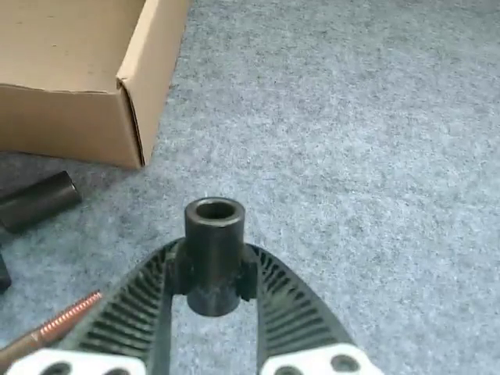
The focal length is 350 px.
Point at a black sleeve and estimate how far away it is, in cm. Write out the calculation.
Location: (213, 231)
Edges: (207, 198), (213, 316)
Apparent size = √((213 - 207)² + (316 - 198)²) = 118 px
Physical size ≈ 3.8 cm
Depth = focal length · physical size / apparent size = 350 · 3.8 / 118 = 11.3 cm
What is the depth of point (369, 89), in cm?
25.4
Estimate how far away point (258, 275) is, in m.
0.106
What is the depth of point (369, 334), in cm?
16.9
